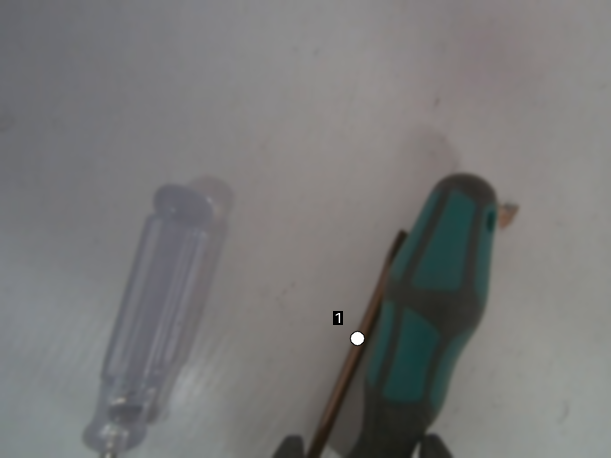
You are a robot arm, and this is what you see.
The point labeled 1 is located 1 inch from the end effector's fingertips.
